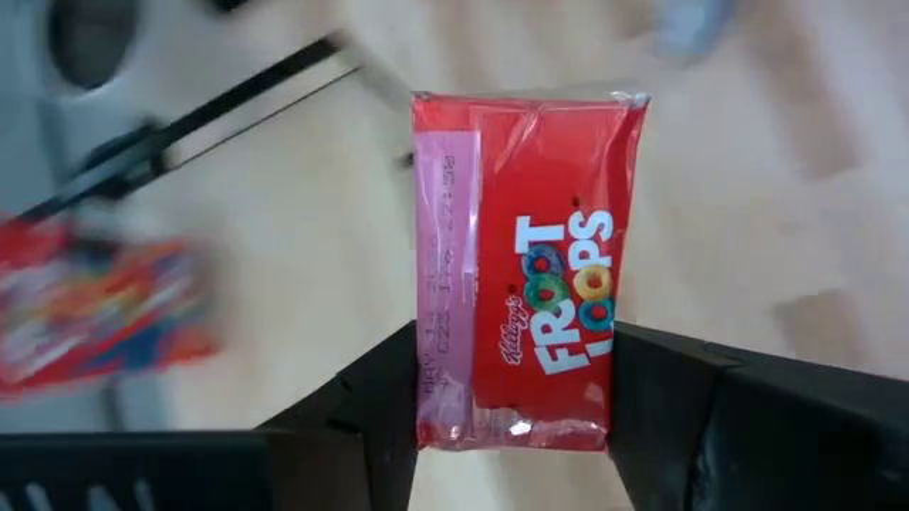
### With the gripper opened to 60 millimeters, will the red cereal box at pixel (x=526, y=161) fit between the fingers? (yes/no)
yes

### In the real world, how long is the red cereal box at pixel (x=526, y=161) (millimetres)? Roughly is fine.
At its longest, the red cereal box at pixel (x=526, y=161) measures roughly 64 millimeters.

